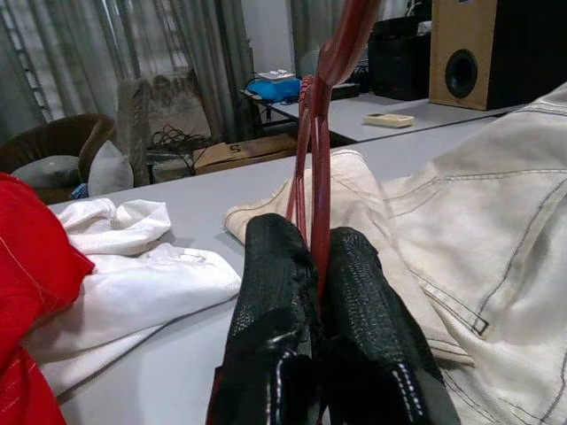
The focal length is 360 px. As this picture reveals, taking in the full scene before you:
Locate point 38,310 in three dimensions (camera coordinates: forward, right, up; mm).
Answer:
(209, -140, -58)

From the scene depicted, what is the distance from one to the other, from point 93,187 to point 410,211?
1278 millimetres

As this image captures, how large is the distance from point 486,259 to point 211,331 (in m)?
0.20

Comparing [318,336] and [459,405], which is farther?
[459,405]

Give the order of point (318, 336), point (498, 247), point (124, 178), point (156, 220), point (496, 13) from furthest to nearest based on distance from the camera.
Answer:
point (124, 178) > point (496, 13) > point (156, 220) > point (498, 247) > point (318, 336)

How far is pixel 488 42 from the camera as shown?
80.3 centimetres

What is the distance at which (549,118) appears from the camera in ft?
0.96

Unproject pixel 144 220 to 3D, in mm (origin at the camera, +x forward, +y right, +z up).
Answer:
(415, -157, -12)

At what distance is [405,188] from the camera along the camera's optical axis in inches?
14.91

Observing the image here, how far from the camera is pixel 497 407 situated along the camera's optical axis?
0.16 m

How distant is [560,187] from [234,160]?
1.23 m

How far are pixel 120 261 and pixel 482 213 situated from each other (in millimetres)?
298

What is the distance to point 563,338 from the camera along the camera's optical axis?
19.0 cm

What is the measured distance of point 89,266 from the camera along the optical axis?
0.29 metres

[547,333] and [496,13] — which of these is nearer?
[547,333]

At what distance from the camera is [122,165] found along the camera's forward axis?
1279mm

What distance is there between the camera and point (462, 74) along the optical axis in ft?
2.94

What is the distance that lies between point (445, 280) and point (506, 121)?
0.598ft

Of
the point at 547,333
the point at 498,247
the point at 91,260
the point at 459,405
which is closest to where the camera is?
the point at 459,405

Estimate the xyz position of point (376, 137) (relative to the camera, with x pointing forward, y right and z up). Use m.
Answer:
(0.771, 0.203, 0.155)

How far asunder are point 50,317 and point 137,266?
74 millimetres

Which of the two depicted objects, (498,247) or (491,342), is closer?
(491,342)

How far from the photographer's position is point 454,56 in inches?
35.93
